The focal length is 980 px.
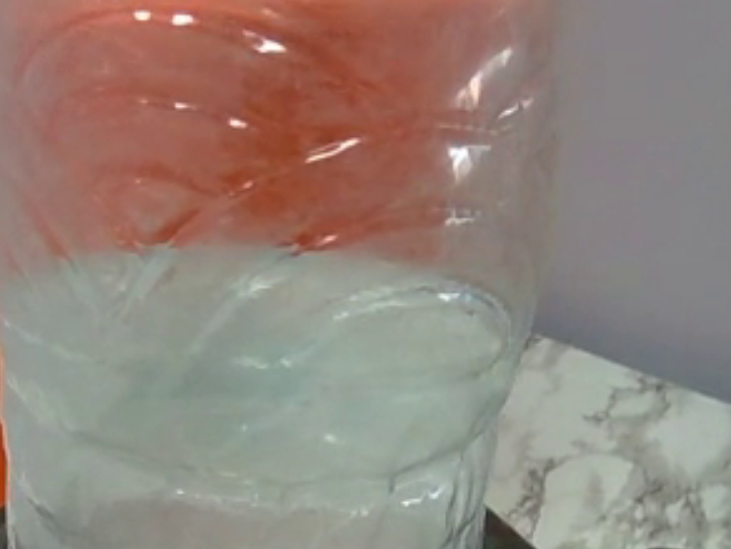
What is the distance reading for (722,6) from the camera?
73.3 cm

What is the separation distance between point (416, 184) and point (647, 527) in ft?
2.019

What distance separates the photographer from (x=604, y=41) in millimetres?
780

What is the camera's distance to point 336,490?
101 millimetres

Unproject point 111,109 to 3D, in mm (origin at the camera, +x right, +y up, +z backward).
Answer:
(-27, 18, -106)

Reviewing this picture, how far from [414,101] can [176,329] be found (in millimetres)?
36

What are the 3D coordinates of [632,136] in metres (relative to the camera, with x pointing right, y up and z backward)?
(0.206, 0.105, -0.797)

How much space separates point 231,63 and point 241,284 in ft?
0.076

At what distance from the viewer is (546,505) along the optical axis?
675 mm

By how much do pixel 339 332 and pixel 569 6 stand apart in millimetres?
696

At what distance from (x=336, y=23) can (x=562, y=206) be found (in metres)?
0.759

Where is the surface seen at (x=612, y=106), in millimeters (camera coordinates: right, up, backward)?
(189, 128, -796)

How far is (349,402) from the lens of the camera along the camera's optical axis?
0.103 m

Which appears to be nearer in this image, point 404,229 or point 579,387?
point 404,229

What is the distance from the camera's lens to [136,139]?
0.106 metres

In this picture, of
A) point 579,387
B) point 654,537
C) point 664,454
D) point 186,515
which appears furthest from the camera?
point 579,387

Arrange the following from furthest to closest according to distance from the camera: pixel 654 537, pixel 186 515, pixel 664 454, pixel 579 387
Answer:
pixel 579 387 → pixel 664 454 → pixel 654 537 → pixel 186 515

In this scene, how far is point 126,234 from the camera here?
0.104 meters

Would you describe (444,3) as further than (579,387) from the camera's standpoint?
No

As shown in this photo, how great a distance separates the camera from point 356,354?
105mm

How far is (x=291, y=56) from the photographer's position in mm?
107

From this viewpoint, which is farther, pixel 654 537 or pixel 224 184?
pixel 654 537

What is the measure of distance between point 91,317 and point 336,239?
0.028m
